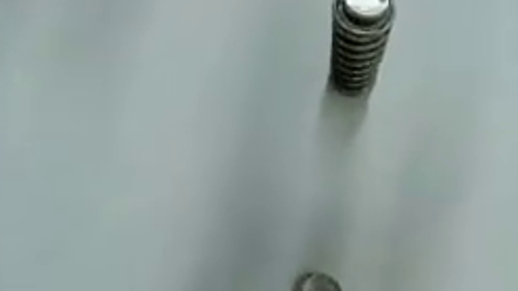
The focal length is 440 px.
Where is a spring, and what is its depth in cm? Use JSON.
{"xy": [364, 7], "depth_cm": 9.8}
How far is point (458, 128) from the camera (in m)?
0.150
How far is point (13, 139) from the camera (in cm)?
16.3
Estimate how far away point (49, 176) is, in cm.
15.9
